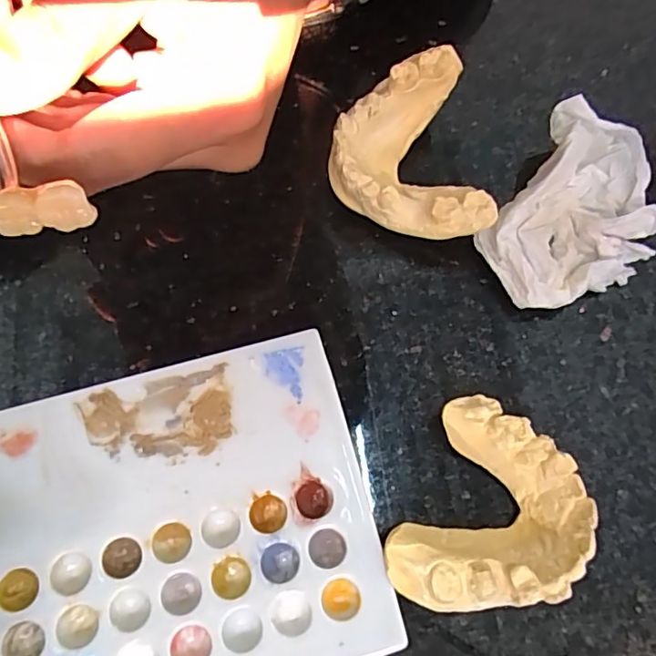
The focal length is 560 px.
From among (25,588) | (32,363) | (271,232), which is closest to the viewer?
(25,588)

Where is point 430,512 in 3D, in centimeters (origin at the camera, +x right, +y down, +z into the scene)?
(3.2, 5.7, 17.4)

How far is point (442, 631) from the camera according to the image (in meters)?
0.161

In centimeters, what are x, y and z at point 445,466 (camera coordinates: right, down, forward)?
(3.7, 4.4, 17.8)

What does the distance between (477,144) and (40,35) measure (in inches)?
6.22

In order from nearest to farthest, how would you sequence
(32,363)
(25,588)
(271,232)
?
(25,588) < (32,363) < (271,232)

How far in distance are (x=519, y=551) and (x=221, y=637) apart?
86 mm

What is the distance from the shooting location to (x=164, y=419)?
169mm

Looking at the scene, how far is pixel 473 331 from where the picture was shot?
19.5 cm

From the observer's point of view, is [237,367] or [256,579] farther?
[237,367]

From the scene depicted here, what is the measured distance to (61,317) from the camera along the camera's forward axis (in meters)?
0.190

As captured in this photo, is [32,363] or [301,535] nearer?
[301,535]

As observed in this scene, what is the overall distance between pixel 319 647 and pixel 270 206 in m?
0.144

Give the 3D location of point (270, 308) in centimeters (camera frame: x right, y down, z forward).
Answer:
(-2.0, -0.7, 19.5)

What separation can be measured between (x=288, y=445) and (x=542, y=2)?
227mm

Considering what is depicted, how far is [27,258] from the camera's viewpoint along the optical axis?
19.7cm

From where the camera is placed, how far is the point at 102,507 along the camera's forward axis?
0.159 meters

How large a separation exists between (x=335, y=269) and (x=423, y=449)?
0.227 feet

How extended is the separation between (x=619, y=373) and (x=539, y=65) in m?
0.137

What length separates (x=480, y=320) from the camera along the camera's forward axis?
196mm

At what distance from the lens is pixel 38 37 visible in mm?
127

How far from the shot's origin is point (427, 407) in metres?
0.184
